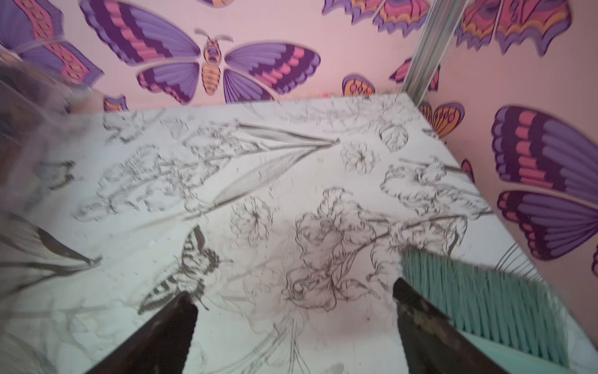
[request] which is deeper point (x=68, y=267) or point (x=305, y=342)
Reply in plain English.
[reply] Of the pair point (x=68, y=267) and point (x=305, y=342), the one farther out is point (x=68, y=267).
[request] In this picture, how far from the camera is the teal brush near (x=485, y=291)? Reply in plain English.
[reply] The camera sees the teal brush near (x=485, y=291) at a depth of 19.6 cm.
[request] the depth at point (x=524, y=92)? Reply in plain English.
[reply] The range from the camera to point (x=524, y=92) is 25.1 cm.
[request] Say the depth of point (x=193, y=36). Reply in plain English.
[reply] In camera coordinates, point (x=193, y=36) has a depth of 35.5 cm.
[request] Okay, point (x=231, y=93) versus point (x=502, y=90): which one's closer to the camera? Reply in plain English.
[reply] Looking at point (x=231, y=93) and point (x=502, y=90), the camera sits closer to point (x=502, y=90).
